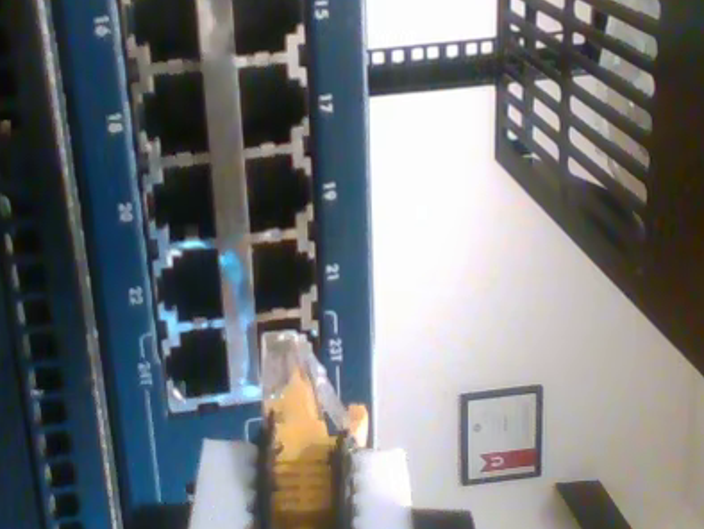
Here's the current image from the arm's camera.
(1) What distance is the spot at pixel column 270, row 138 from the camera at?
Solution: 163 mm
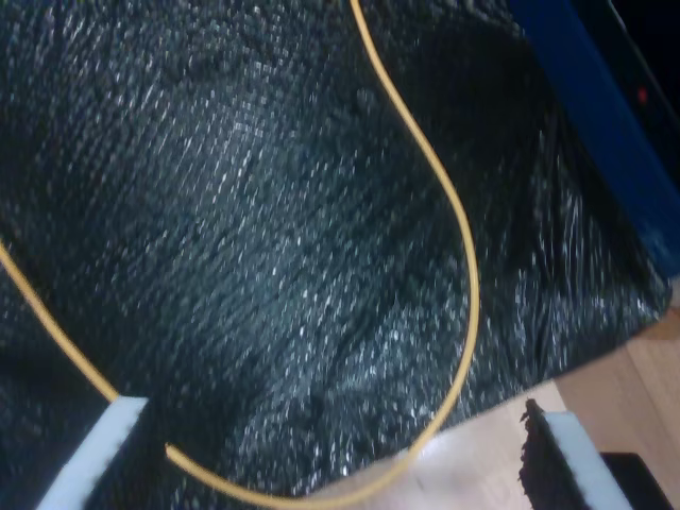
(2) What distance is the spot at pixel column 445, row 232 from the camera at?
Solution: 480 mm
